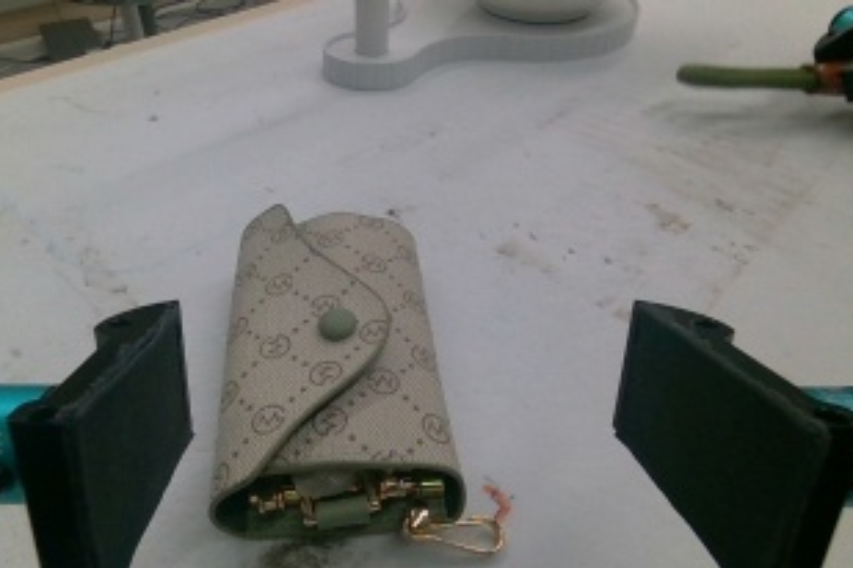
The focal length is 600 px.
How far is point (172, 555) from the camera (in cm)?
15.0
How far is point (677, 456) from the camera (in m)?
0.090
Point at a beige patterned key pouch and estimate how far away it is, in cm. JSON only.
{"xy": [335, 448], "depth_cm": 14.2}
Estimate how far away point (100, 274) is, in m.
0.230
